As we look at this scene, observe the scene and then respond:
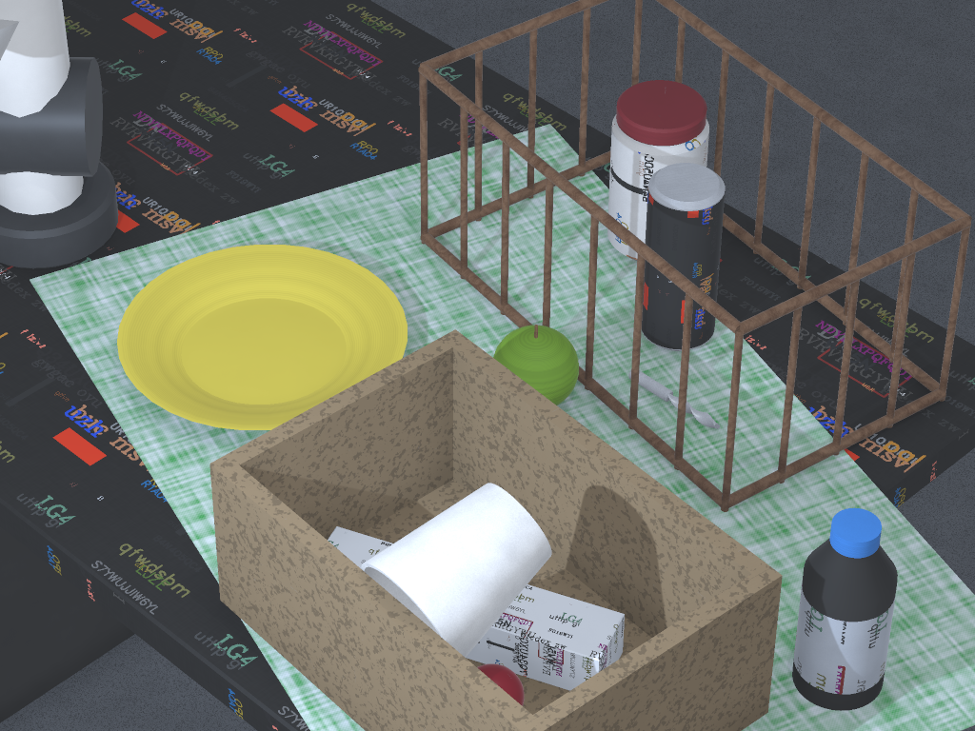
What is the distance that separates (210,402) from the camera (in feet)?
6.52

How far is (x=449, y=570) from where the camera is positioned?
166.6cm

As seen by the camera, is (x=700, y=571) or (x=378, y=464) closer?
(x=700, y=571)

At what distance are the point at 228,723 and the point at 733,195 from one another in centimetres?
110.6

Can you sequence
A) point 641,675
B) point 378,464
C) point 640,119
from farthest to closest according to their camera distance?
1. point 640,119
2. point 378,464
3. point 641,675

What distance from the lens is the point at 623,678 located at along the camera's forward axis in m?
1.64

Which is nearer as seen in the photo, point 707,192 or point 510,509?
point 510,509

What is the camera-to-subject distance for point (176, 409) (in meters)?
1.96

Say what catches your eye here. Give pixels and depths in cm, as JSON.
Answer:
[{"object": "cup", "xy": [464, 564], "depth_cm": 166.9}, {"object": "bottle", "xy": [845, 615], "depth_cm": 172.7}]

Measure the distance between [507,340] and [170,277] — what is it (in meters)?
0.27

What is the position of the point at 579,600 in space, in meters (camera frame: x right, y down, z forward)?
(0.059, 0.152, 1.849)

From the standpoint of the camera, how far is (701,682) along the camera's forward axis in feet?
5.58

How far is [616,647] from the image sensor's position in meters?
1.79

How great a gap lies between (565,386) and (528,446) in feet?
0.45

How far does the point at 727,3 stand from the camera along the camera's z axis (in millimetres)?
4092

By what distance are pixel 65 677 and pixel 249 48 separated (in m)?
0.99

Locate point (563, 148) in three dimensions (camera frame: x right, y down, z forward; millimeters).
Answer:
(59, -169, 2228)

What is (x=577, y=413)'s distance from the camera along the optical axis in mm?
1992
